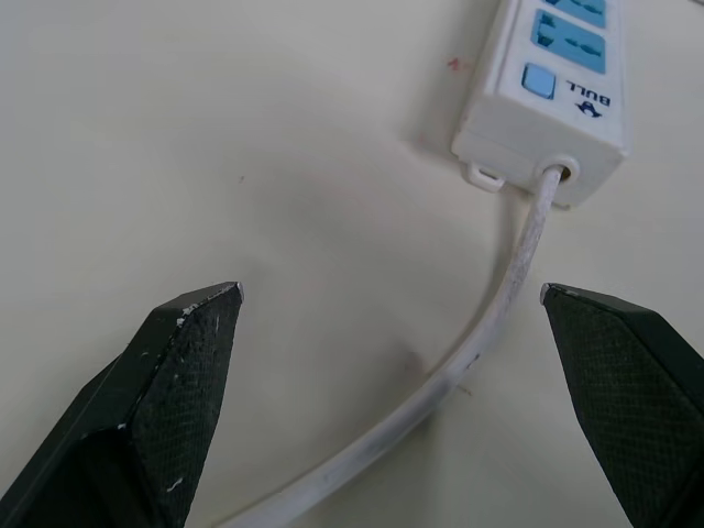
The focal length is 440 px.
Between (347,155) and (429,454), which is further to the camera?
(347,155)

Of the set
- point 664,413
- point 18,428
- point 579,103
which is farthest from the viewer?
point 579,103

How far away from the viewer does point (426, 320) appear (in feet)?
0.432

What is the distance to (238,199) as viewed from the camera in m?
0.140

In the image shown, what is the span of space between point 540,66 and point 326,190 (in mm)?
94

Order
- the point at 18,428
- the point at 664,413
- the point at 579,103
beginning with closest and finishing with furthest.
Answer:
the point at 664,413
the point at 18,428
the point at 579,103

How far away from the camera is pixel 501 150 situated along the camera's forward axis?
158 millimetres

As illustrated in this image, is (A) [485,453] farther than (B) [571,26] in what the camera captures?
No

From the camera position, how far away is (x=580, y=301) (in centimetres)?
8.7

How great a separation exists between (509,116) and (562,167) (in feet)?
0.092

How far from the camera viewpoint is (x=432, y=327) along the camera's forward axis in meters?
0.131

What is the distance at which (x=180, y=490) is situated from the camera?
69 mm

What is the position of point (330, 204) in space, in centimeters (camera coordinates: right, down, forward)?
(-0.7, -2.1, 14.7)

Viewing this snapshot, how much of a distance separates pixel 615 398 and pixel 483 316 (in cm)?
6.1

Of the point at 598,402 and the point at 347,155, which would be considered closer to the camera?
the point at 598,402

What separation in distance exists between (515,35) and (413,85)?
45 millimetres

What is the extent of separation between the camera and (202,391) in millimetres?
77

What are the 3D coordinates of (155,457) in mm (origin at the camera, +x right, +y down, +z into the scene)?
(-28, 27, 62)

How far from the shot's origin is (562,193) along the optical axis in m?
0.162

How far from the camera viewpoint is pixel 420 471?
0.107 metres

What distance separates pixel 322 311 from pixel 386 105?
0.101 metres

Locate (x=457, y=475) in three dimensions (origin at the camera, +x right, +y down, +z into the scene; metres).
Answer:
(0.026, 0.052, 0.107)

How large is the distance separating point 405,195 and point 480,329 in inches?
2.22
